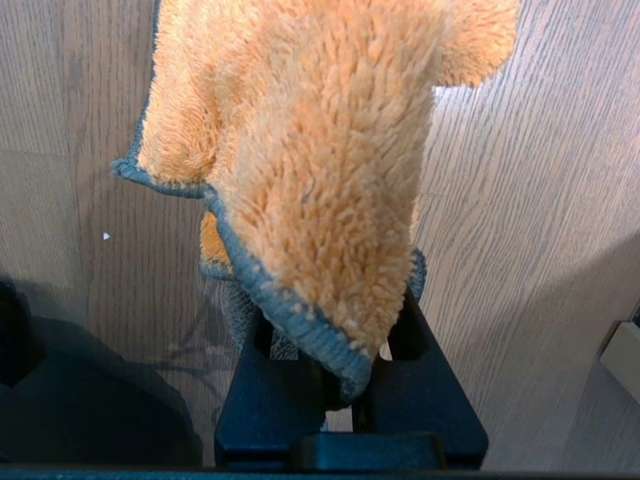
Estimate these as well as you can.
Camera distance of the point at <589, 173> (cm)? 41.2 centimetres.
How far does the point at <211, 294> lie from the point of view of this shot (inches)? 18.4 inches.
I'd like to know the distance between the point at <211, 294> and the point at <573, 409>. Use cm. 46.0 centimetres.
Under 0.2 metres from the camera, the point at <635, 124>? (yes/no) No.
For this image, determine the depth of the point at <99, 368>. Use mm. 506 millimetres.
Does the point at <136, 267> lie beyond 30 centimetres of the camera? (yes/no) Yes.
